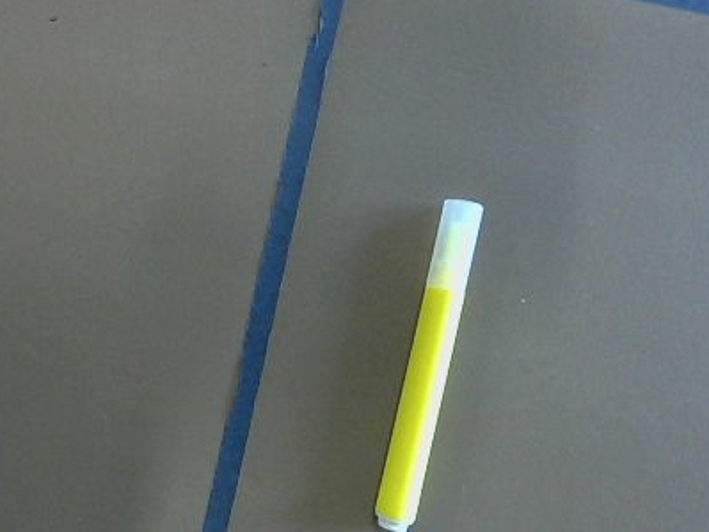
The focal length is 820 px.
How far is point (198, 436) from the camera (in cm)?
33.6
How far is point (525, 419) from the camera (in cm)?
33.3
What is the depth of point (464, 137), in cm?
33.3
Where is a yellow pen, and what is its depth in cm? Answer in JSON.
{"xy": [429, 370], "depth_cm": 32.3}
